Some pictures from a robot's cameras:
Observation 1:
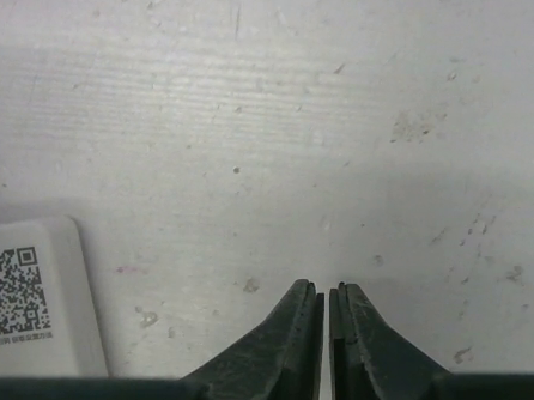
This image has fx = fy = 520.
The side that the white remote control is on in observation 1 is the left.
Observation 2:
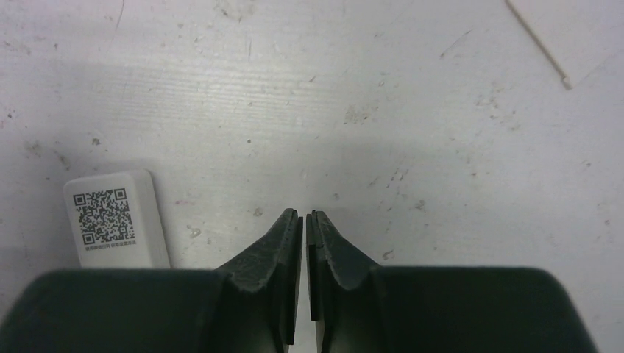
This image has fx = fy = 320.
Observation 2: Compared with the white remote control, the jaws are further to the right in the image.
